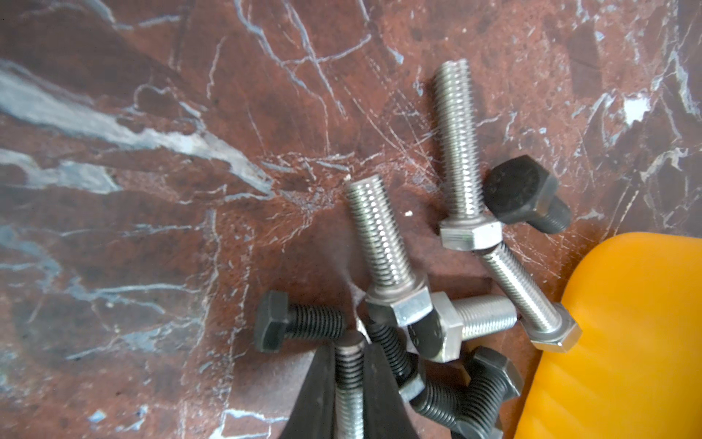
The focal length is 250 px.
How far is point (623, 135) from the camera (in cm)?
13.3
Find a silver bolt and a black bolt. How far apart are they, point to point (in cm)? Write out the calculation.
Silver bolt: at (398, 300), depth ≈ 8.4 cm
Black bolt: at (520, 188), depth ≈ 9.8 cm
Difference in the image plane ≈ 6.3 cm
Depth difference = 9.8 - 8.4 = 1.4 cm
Total distance = √(difference in the image plane² + depth difference²) = √(6.3² + 1.4²) = 6.5 cm
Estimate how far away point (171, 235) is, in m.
0.081
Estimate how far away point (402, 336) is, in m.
0.114
